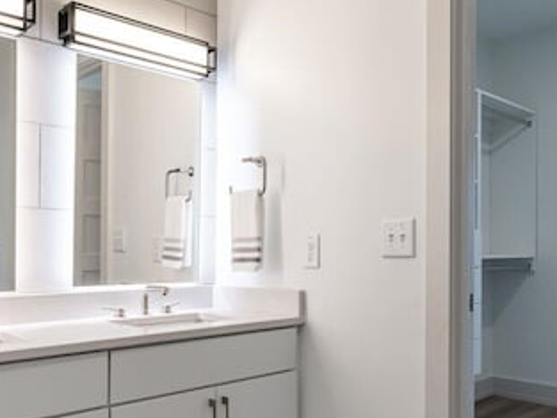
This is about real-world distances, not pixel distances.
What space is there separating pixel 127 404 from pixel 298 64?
1381mm

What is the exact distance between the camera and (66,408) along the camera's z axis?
169cm

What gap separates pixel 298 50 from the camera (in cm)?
238

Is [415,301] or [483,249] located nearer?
[415,301]

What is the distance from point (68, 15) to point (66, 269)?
0.93m

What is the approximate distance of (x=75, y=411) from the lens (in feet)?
5.60

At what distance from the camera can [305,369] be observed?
89.9 inches

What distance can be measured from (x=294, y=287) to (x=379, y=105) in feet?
2.52

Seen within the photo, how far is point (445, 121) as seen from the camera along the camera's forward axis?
1.84 m

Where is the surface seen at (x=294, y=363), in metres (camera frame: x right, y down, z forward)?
(0.06, 0.60, 2.28)

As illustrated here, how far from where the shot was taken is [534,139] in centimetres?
427

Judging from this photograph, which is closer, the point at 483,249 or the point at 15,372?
the point at 15,372

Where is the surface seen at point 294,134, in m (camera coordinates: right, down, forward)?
(0.07, -0.29, 2.37)

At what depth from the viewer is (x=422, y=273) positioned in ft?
6.25

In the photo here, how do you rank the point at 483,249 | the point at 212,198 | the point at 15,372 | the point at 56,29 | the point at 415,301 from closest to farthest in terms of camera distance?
the point at 15,372 < the point at 415,301 < the point at 56,29 < the point at 212,198 < the point at 483,249

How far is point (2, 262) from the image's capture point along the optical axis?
2161 millimetres

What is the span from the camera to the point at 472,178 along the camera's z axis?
1.90 metres

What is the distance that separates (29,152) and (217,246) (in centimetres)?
86

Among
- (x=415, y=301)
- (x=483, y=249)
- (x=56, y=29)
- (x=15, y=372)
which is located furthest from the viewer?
(x=483, y=249)

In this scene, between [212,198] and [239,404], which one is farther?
[212,198]

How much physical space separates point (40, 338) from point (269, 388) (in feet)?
2.67

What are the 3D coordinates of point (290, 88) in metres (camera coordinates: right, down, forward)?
(0.05, -0.47, 2.39)

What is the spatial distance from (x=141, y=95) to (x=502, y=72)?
299 centimetres
